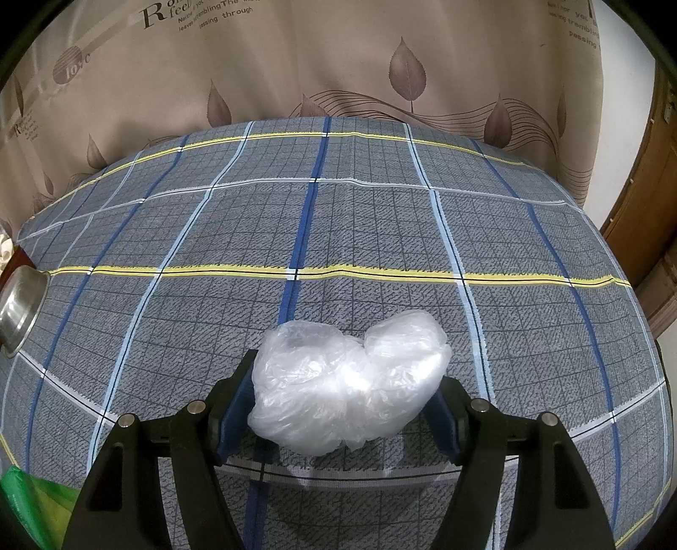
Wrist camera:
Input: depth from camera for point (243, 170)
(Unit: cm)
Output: 24.2 cm
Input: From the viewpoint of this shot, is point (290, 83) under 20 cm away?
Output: nope
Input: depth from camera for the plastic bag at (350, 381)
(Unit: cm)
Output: 7.9 cm
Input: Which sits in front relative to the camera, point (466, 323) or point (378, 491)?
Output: point (378, 491)
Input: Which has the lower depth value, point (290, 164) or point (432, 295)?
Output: point (432, 295)
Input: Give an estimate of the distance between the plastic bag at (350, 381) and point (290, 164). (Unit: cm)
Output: 23.4 cm
